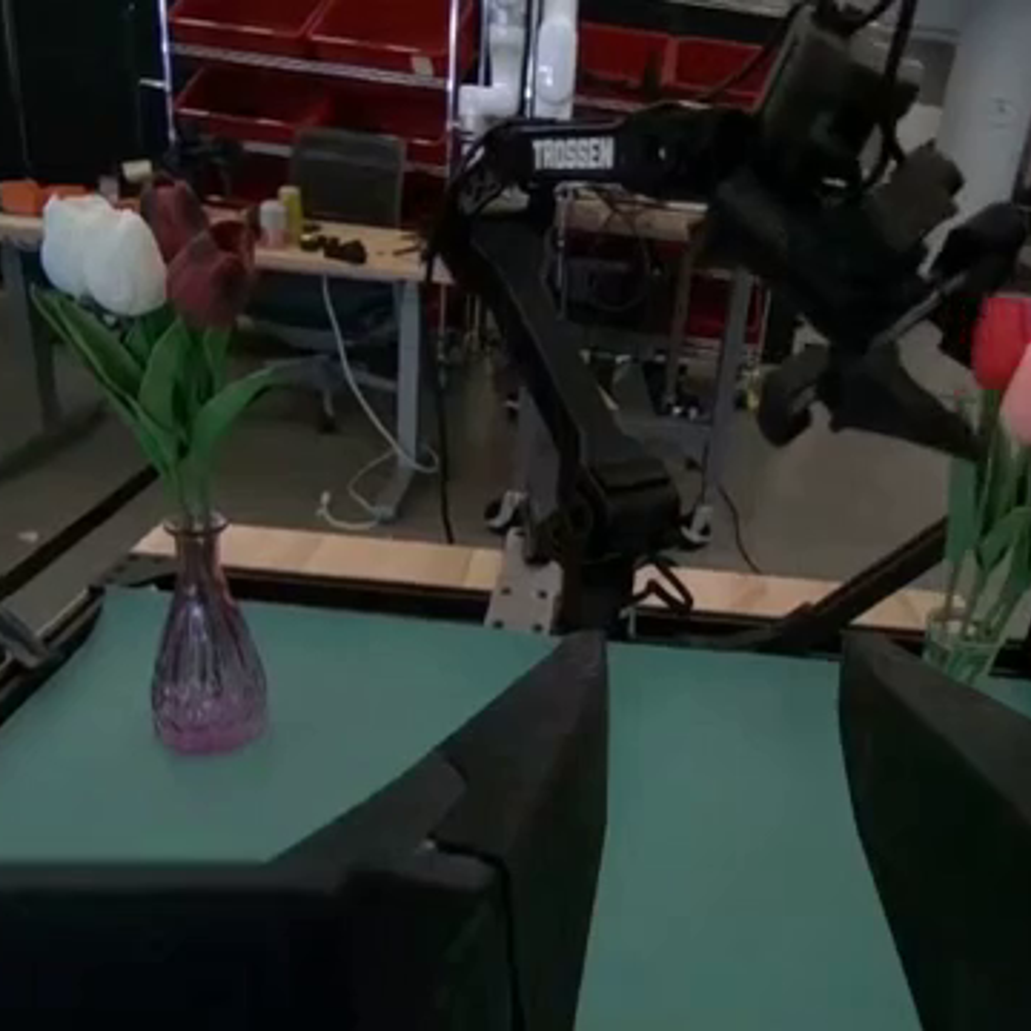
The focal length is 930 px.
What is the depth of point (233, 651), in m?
0.57
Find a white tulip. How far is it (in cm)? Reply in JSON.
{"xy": [124, 270], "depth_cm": 41.9}
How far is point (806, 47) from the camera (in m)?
0.46
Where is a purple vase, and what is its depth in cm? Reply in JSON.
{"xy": [207, 691], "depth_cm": 56.5}
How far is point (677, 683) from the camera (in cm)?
68.8
